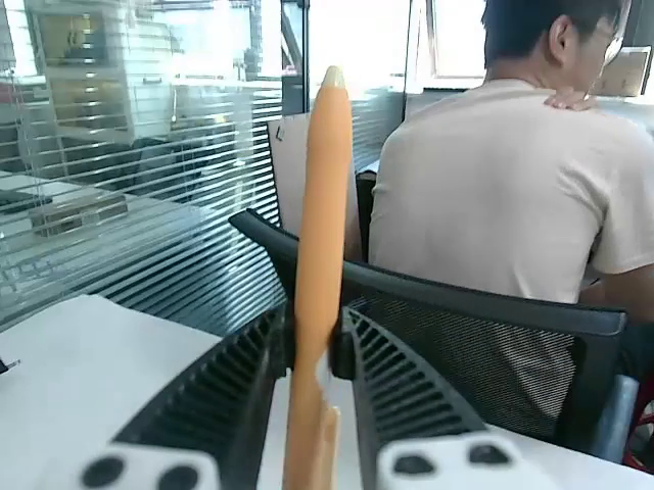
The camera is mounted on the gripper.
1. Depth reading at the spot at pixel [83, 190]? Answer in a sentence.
The camera depth at the spot at pixel [83, 190] is 80.6 cm.
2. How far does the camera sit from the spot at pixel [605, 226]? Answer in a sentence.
The z-distance from the camera to the spot at pixel [605, 226] is 58.5 cm.
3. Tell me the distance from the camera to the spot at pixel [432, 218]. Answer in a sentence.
The photo places the spot at pixel [432, 218] at a depth of 65.7 cm.
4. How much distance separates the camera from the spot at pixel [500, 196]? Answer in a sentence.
From where the picture was taken, the spot at pixel [500, 196] is about 60.1 cm away.
